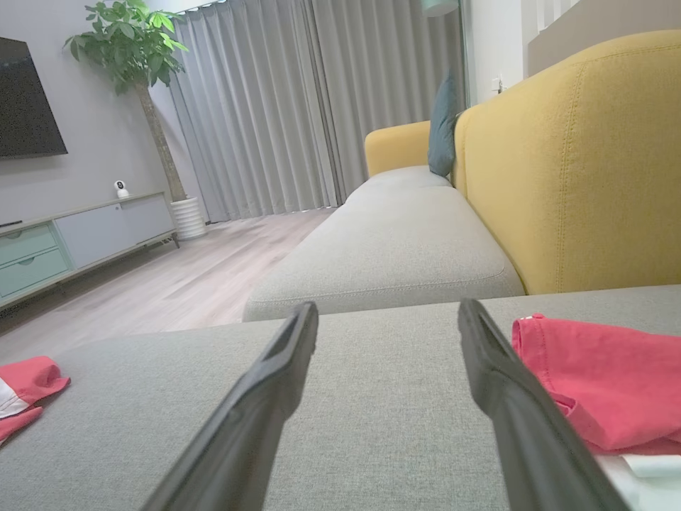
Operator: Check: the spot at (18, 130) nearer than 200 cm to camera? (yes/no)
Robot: no
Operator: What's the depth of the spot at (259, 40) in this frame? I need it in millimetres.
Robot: 3629 mm
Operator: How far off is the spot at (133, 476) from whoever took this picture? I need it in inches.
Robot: 10.6 in
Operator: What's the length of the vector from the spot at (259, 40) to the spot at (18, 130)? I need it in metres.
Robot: 2.171 m
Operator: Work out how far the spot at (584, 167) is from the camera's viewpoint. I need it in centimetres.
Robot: 46.1 cm
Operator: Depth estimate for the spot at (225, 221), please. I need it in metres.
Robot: 4.286 m
